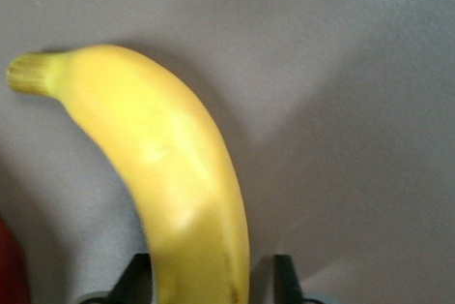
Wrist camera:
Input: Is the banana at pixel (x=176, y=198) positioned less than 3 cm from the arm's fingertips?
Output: Nope.
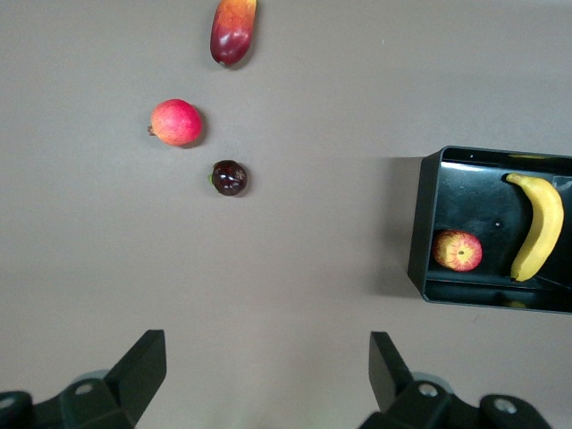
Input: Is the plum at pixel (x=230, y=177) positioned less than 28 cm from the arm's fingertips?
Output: Nope.
